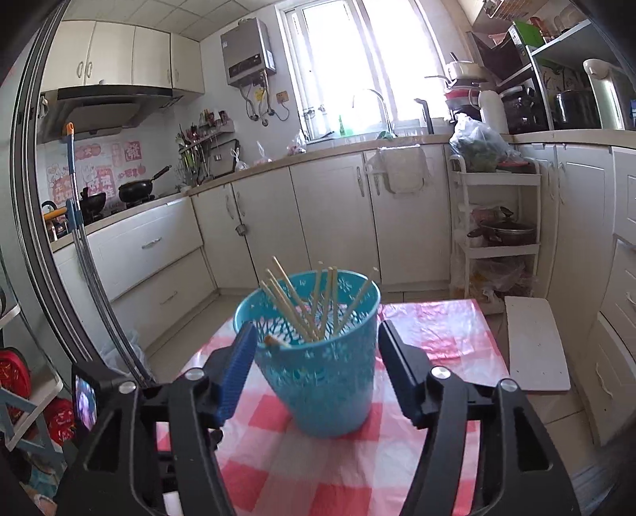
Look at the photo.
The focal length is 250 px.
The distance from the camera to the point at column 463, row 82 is 87 cm.
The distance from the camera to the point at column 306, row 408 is 20 cm.
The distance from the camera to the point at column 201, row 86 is 149 cm.
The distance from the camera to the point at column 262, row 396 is 30 cm.
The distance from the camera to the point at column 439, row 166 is 92 cm.
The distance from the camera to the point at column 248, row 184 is 123 cm.
